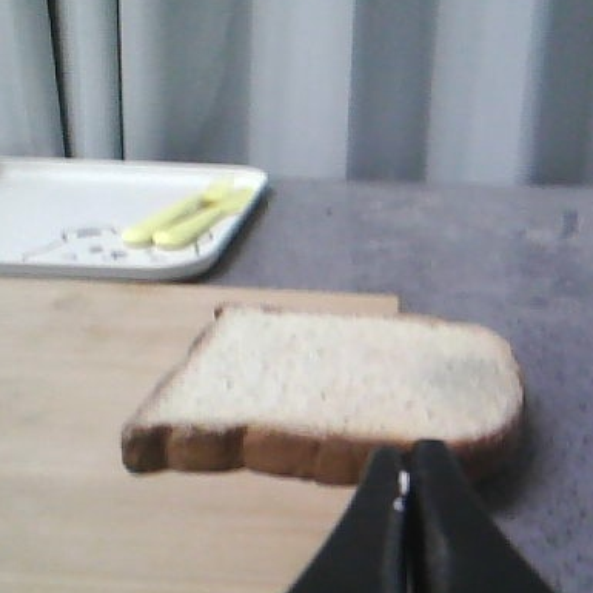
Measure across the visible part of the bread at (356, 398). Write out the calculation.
Real size ≈ 13.5 cm
Opposite edges: (155, 388), (521, 407)
Apparent size = √((521 − 155)² + (407 − 388)²) = 366 px
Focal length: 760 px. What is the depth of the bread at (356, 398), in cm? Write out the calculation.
Distance = focal length × real size ÷ apparent size = 760 × 13.5 ÷ 366 = 28.0 cm
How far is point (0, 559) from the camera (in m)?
0.221
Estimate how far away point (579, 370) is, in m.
0.378
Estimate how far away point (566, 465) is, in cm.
30.1
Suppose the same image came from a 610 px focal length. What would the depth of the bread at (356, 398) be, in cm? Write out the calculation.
Distance = focal length × real size ÷ apparent size = 610 × 13.5 ÷ 366 = 22.5 cm
